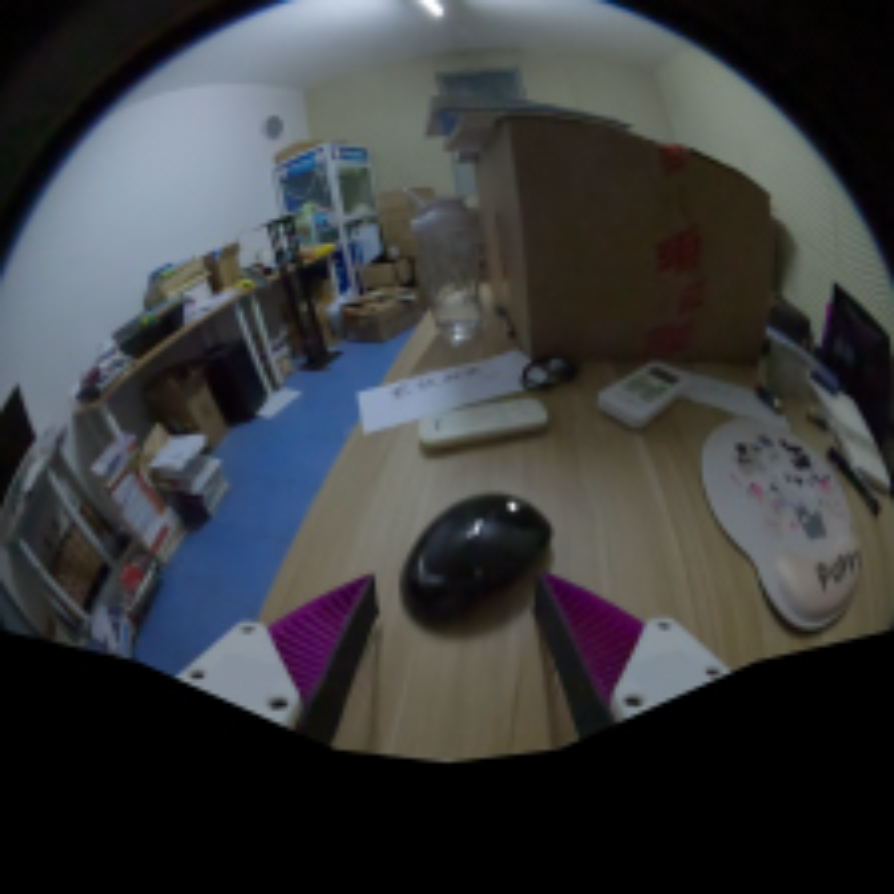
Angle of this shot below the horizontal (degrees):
39 deg
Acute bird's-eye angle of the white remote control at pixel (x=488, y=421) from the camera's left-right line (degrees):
7 deg
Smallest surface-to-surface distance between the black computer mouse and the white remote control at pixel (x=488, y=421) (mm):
94 millimetres
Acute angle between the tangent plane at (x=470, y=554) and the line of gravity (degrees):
71 deg
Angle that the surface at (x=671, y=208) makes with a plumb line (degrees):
0 deg
